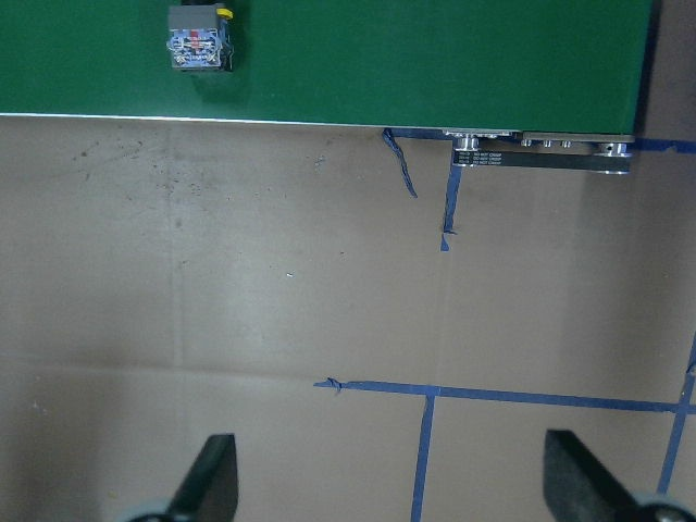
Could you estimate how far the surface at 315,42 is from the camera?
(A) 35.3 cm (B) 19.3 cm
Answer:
A
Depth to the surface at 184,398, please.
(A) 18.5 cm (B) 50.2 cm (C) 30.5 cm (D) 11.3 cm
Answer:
B
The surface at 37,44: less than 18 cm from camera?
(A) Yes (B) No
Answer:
B
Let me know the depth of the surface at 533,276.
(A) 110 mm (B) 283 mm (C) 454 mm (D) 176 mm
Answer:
C
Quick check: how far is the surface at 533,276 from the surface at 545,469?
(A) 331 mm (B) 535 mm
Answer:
A
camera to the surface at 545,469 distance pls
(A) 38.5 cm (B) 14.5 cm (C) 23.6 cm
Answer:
B
